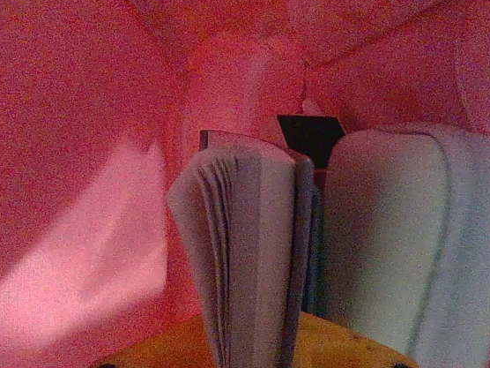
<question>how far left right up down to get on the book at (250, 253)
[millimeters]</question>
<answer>1 mm left, 40 mm up</answer>
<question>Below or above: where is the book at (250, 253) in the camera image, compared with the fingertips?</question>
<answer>above</answer>
